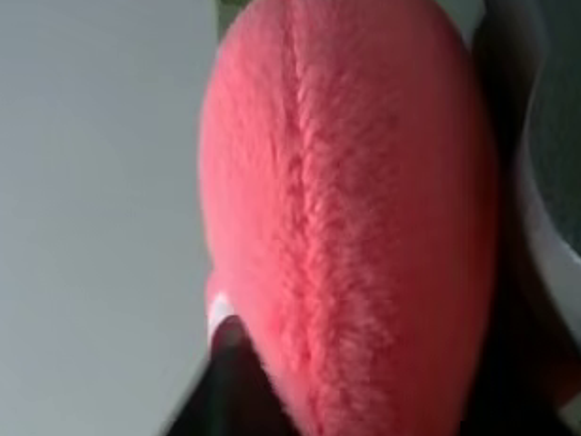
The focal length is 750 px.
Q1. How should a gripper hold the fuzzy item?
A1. Grip it gently around its sides, since its surface looks soft.

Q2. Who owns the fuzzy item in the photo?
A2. The photo can't tell.

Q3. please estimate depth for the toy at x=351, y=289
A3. I'd estimate 60 millimetres.

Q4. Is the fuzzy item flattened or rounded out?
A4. It is rounded out and looks plump.

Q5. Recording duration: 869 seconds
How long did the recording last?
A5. 869 seconds

